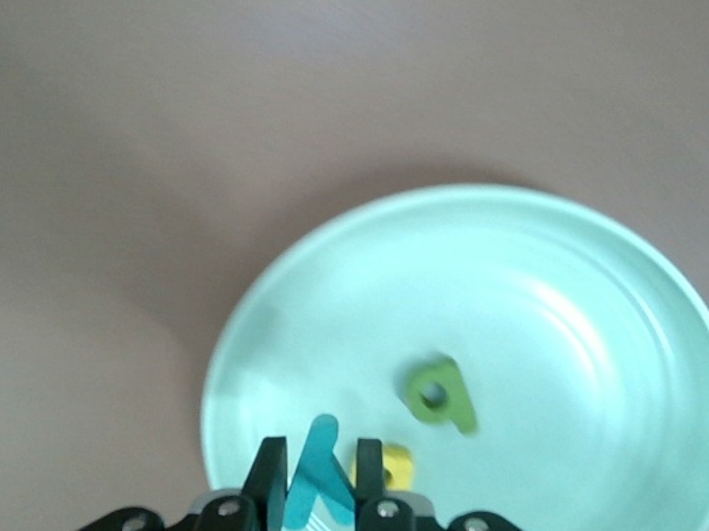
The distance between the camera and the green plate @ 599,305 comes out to 198 millimetres.
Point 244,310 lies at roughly 187 millimetres from the camera.
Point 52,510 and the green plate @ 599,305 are 259 millimetres apart.
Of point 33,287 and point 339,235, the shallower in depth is point 339,235.
